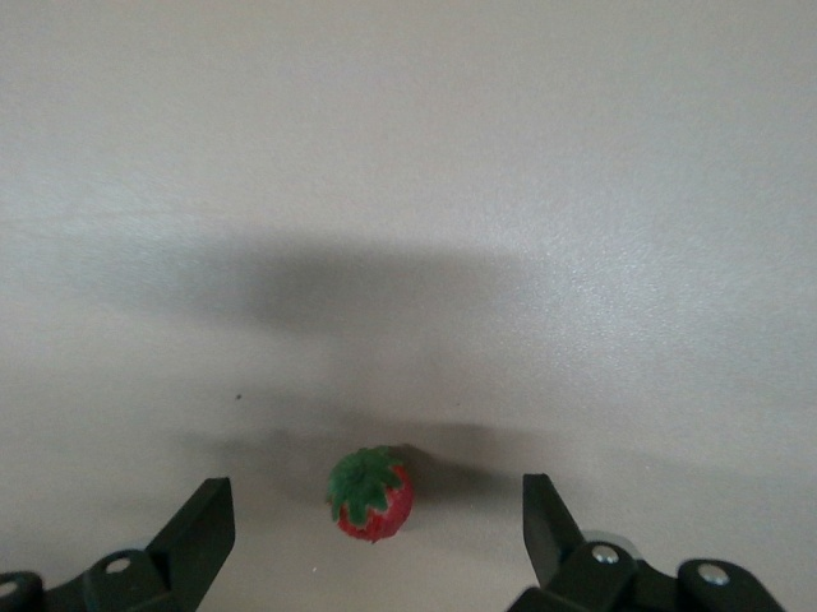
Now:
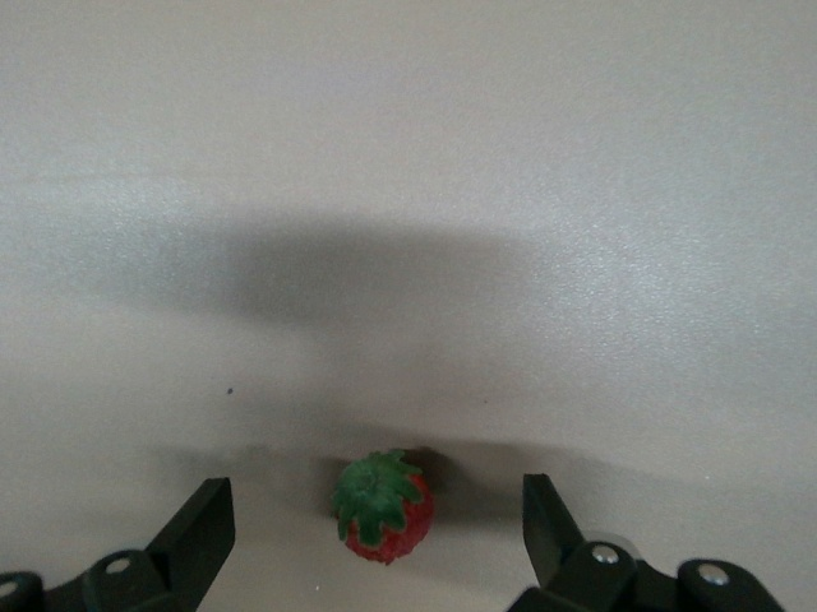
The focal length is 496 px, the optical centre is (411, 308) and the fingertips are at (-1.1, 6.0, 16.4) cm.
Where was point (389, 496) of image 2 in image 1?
[375, 484]
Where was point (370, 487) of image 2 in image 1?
[358, 477]
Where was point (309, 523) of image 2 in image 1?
[306, 507]
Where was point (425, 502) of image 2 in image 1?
[406, 489]
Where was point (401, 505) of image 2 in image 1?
[384, 491]
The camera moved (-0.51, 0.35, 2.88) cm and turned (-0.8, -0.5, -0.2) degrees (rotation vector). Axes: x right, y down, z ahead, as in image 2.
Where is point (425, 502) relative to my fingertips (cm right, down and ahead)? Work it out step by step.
Match in image 1: (406, 489)
Lens distortion: small
With the camera's turn undone = (406, 489) rotated by (0.8, 0.5, 0.2) degrees = (410, 481)
Shift in y = 481 - 502 = -21 px
Pixels from centre = 481 - 308 = 173 px
Depth = (focal length * move down - pixels from centre * move ahead) / shift = (496 * 0.35 - 173 * 2.88) / (-21) = (173.6 - 498.24) / (-21) = -324.64 / (-21) = 15.5 cm
Right of the camera = (x - centre x) * depth / focal length = (425 - 411) * 15.5 / 496 = 0.4 cm
Down from the camera = (y - centre y) * depth / focal length = (502 - 308) * 15.5 / 496 = 6.1 cm
From the fingertips = (right, down, depth) - fingertips = (0.4, 6.1, 15.5) - (-1.1, 6.0, 16.4) = (1.5, 0.1, -0.9) cm
Between the fingers? yes
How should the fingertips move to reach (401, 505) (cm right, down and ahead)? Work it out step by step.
Match in image 1: (384, 491)
Lens distortion: small
With the camera's turn undone = (384, 491) rotated by (0.8, 0.5, 0.2) degrees = (388, 483)
Shift in y = 483 - 505 = -22 px
Pixels from centre = 483 - 308 = 175 px
Depth = (focal length * move down - pixels from centre * move ahead) / shift = (496 * 0.35 - 175 * 2.88) / (-22) = (173.6 - 504) / (-22) = -330.4 / (-22) = 15.0 cm
Right of the camera = (x - centre x) * depth / focal length = (401 - 411) * 15.0 / 496 = -0.3 cm
Down from the camera = (y - centre y) * depth / focal length = (505 - 308) * 15.0 / 496 = 6.0 cm
From the fingertips = (right, down, depth) - fingertips = (-0.3, 6.0, 15.0) - (-1.1, 6.0, 16.4) = (0.8, 0.0, -1.4) cm
Between the fingers? yes
